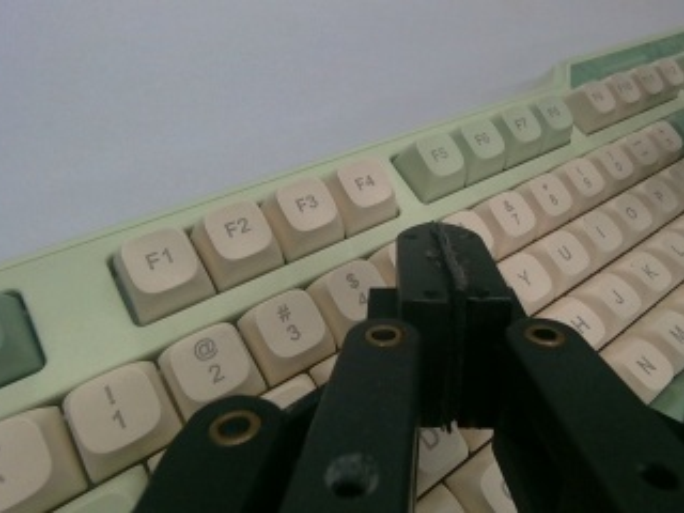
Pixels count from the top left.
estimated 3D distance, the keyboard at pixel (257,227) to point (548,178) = 0.096 m
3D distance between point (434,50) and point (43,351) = 0.222 m
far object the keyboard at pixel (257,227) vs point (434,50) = Point (434,50)
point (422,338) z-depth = 0.077 m
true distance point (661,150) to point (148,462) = 0.199 m
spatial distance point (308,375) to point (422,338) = 0.041 m
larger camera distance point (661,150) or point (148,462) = Point (661,150)
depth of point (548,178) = 0.148 m
